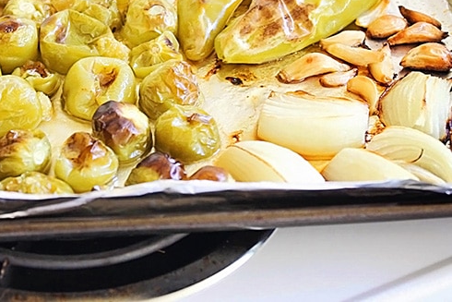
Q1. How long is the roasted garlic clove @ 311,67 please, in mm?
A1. 47mm.

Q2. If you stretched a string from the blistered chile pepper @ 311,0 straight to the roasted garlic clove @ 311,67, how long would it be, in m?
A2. 0.051m.

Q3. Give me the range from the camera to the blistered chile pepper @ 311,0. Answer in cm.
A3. 73.4cm.

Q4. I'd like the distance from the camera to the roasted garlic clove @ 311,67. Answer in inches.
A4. 28.0in.

